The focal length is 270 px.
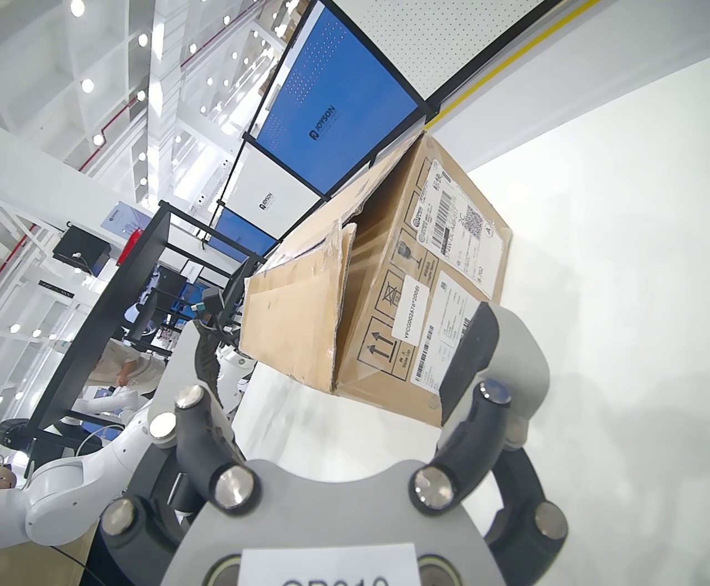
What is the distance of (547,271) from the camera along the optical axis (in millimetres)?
259

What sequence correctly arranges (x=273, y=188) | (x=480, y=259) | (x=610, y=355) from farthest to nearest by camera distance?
(x=273, y=188) → (x=480, y=259) → (x=610, y=355)

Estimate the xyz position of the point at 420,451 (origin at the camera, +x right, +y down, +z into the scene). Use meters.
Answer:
(0.079, 0.164, 0.286)

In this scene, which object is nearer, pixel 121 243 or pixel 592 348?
pixel 592 348

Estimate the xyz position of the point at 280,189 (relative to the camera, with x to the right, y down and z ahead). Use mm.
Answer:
(-772, -1257, 3117)

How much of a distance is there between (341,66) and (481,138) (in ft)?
4.128

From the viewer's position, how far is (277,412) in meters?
0.587

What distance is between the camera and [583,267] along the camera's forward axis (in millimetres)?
233

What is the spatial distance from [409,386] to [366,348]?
54mm

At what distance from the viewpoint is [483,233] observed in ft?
0.913

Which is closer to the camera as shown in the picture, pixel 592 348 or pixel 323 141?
pixel 592 348

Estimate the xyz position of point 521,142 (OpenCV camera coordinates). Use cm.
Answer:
(81.9, -72.4, 118.3)

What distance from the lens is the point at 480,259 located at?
0.273 metres

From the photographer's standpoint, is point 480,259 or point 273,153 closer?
point 480,259

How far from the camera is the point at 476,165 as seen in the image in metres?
1.379

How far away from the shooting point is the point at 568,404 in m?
0.202

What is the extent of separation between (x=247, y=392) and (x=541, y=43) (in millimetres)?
2300

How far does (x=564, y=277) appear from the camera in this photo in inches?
9.57

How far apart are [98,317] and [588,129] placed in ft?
3.708

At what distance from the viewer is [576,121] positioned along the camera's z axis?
29.9 centimetres

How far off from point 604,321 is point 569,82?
156.3 centimetres

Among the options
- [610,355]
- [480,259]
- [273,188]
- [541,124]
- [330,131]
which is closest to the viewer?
[610,355]

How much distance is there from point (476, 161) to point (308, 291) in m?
1.561
